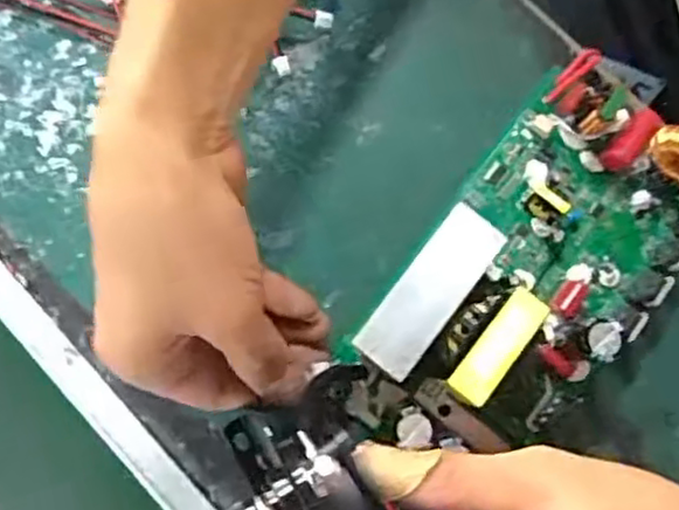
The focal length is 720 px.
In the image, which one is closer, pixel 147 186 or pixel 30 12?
pixel 147 186

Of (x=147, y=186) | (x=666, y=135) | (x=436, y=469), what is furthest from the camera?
(x=666, y=135)

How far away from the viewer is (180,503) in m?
0.320

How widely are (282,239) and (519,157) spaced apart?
0.386 feet

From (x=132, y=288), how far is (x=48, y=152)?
0.139 meters

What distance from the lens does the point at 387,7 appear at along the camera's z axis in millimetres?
350

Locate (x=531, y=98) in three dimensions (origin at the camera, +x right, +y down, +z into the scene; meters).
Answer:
(0.092, -0.075, 0.343)

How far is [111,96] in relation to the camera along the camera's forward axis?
9.00 inches

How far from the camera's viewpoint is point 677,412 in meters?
0.333

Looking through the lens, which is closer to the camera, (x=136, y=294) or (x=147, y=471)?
(x=136, y=294)

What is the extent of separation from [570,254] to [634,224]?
3.5 cm

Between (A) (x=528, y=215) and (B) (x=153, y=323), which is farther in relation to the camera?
(A) (x=528, y=215)

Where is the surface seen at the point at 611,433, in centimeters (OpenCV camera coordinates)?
(12.1, 7.8, 33.1)

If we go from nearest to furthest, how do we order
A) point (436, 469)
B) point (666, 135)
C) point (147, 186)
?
point (147, 186), point (436, 469), point (666, 135)

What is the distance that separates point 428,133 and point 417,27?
0.180 feet

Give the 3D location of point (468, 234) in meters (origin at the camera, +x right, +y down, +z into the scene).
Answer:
(0.050, -0.008, 0.280)

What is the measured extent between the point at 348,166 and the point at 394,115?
0.034m

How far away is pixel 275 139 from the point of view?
33.8 centimetres

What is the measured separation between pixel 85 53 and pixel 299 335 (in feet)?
0.567

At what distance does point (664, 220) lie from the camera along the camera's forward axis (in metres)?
0.337

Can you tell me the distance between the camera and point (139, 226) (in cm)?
22.2

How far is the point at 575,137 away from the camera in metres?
0.335

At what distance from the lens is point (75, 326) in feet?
1.077
